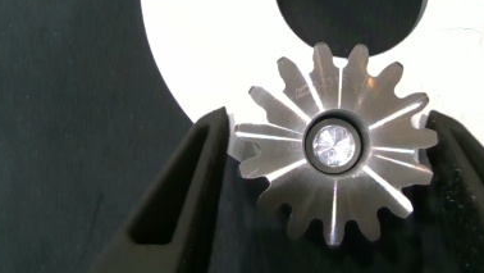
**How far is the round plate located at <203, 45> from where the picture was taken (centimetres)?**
14 cm.

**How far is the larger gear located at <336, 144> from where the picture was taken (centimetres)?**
10 cm.

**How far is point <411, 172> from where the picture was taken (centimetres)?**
10 cm.

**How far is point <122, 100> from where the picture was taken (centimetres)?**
15 cm.

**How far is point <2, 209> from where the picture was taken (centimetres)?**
15 cm.

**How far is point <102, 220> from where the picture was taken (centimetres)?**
15 cm.

